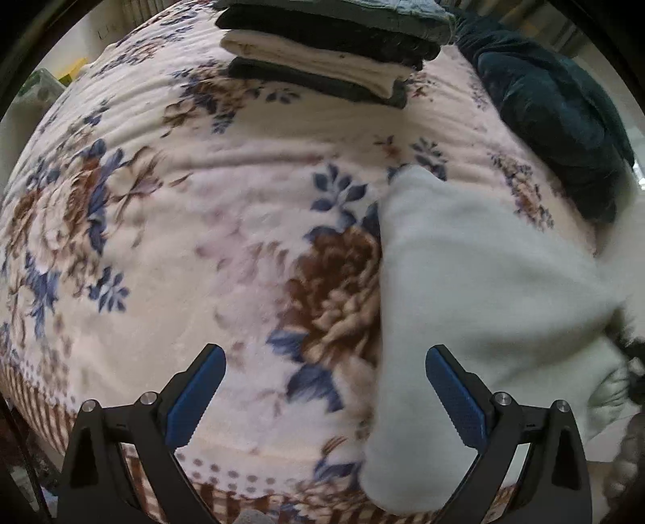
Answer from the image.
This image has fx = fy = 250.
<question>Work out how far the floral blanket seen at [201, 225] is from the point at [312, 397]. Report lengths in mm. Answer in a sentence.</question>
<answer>The direct distance between the floral blanket seen at [201, 225] and the point at [312, 397] works out to 206 mm.</answer>
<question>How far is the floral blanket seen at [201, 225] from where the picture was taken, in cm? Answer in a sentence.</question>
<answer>Measured from the camera, the floral blanket seen at [201, 225] is 23.4 cm away.</answer>
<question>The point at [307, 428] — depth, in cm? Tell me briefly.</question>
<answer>The point at [307, 428] is at a depth of 20.7 cm.</answer>
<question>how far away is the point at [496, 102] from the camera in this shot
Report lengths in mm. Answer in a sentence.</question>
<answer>From the viewpoint of this photo, the point at [496, 102] is 412 mm away.</answer>
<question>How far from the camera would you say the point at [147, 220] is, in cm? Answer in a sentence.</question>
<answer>Looking through the camera, the point at [147, 220] is about 22.4 cm away.</answer>
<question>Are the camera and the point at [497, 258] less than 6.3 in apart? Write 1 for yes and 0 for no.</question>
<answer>0</answer>
